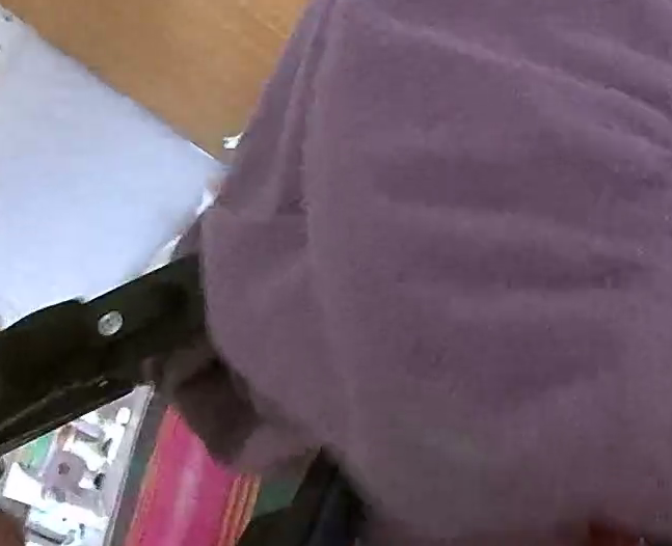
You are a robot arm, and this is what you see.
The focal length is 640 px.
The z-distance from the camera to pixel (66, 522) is 95.7 centimetres.
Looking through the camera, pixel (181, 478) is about 35.4 centimetres away.
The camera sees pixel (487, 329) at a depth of 8.3 centimetres.
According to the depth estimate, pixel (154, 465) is 40.9 centimetres from the camera.
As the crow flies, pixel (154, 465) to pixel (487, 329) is 37.7 centimetres.
